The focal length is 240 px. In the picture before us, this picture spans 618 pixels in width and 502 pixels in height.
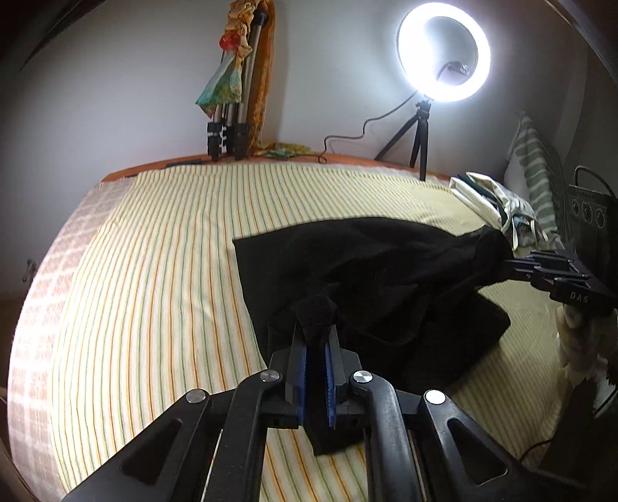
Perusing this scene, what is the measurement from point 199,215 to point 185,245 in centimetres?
5.3

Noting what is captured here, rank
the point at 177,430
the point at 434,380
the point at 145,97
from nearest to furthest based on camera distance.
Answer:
the point at 177,430
the point at 434,380
the point at 145,97

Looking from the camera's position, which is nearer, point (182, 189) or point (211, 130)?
point (182, 189)

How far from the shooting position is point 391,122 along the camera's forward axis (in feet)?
1.58

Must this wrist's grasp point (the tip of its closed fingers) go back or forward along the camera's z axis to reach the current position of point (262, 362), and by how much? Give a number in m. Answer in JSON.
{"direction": "forward", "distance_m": 0.020}

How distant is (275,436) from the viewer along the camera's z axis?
11.6 cm

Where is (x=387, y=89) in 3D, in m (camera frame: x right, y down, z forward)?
(0.172, -0.403, 0.412)

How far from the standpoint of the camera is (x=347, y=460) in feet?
0.36

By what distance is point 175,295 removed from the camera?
17.5 cm

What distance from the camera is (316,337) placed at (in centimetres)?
10.8

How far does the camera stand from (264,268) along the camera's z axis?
0.20 m

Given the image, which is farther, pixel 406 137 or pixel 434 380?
pixel 406 137

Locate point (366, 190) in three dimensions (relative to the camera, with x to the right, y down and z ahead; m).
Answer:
(0.093, -0.128, 0.380)

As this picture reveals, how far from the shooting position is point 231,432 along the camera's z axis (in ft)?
0.16

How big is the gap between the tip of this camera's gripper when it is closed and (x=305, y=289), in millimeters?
49

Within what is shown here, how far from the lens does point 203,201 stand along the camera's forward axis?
11.01 inches

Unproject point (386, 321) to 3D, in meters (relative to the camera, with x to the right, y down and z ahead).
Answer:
(0.054, 0.039, 0.161)

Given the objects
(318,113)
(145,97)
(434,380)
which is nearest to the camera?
(434,380)

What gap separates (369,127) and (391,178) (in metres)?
0.16

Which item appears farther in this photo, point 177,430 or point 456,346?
point 456,346

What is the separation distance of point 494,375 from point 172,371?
0.28m

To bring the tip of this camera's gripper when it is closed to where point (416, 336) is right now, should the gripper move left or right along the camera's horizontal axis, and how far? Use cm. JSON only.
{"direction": "right", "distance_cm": 7.5}

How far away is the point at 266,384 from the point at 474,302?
0.21 m

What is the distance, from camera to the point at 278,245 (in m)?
0.21

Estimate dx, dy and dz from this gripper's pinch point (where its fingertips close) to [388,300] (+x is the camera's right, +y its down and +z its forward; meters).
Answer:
(0.058, -0.009, 0.041)

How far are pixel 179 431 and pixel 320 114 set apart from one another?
544 millimetres

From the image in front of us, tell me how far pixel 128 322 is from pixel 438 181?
0.67 metres
